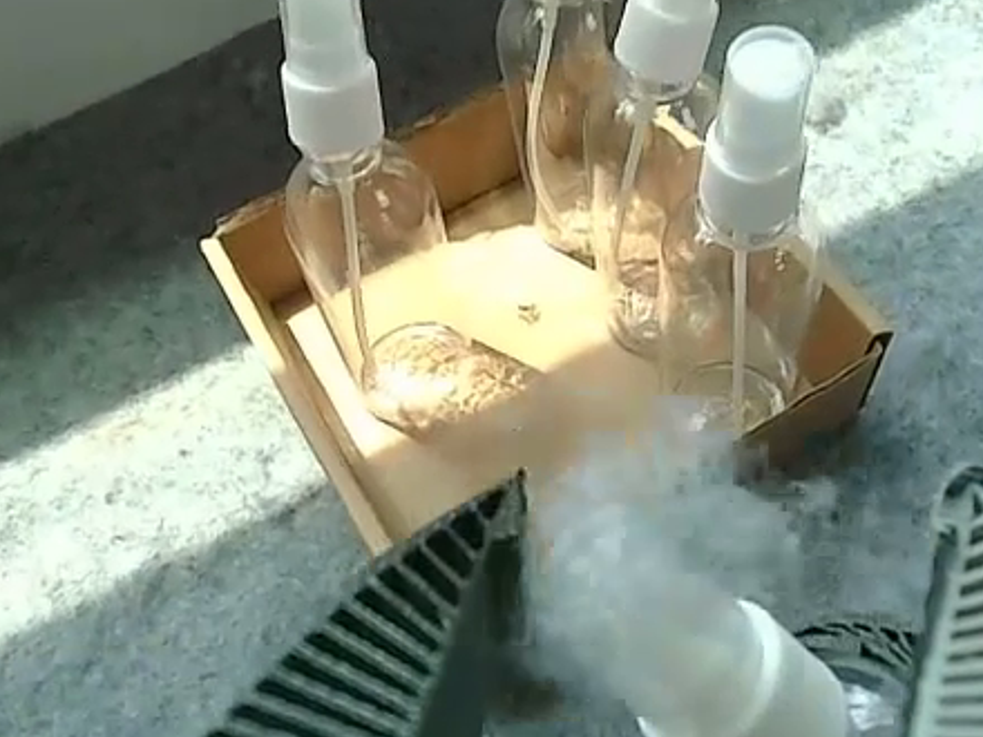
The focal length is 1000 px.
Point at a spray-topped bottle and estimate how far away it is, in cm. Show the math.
Position in the image: (740, 269)
Opposite edges: (668, 223), (819, 234)
Size in the image = √((819 - 668)² + (234 - 223)²) = 151 px
Physical size ≈ 3.7 cm
Distance from the camera = focal length · physical size / size in the image = 1000 · 3.7 / 151 = 24.5 cm
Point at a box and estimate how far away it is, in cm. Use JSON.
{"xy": [541, 313], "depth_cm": 34.3}
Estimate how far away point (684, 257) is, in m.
0.25
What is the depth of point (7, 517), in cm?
32.1
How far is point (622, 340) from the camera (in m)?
0.33
